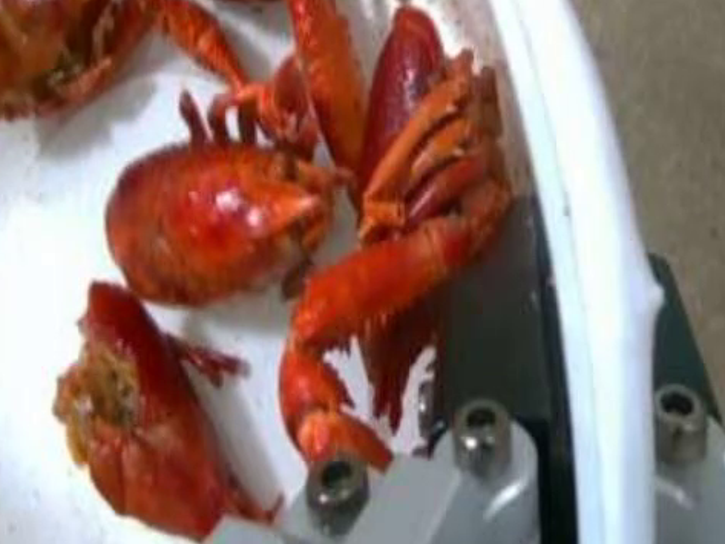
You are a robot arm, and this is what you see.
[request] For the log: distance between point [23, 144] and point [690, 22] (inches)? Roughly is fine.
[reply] 23 inches
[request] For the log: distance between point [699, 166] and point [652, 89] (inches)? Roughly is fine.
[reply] 3 inches
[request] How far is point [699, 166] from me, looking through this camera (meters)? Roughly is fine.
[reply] 0.64 meters
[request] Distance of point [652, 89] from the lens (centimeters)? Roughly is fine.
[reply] 65 centimeters
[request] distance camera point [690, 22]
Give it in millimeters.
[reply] 629 millimeters
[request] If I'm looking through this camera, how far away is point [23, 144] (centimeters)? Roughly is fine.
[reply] 23 centimeters
